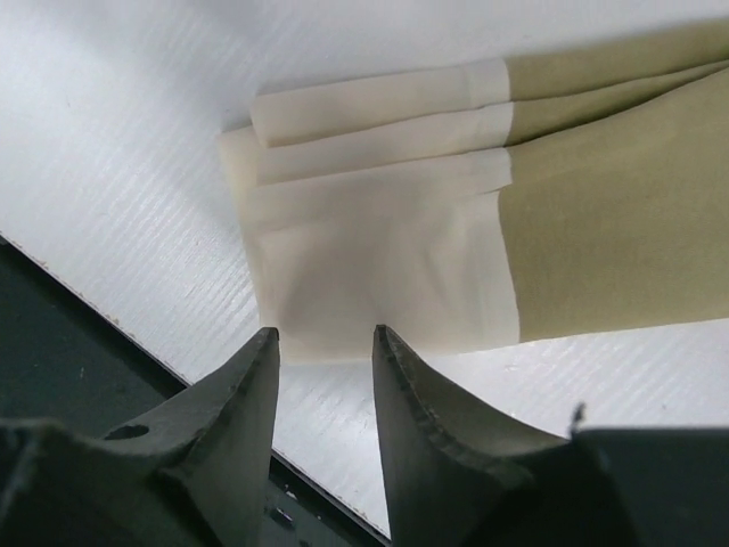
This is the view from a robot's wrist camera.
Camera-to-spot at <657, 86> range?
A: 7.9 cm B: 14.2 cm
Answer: B: 14.2 cm
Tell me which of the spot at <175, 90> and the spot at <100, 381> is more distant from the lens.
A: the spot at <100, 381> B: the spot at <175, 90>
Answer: A: the spot at <100, 381>
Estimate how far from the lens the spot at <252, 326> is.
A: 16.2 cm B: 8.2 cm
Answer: A: 16.2 cm
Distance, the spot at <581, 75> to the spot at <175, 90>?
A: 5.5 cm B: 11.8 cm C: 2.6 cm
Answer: B: 11.8 cm
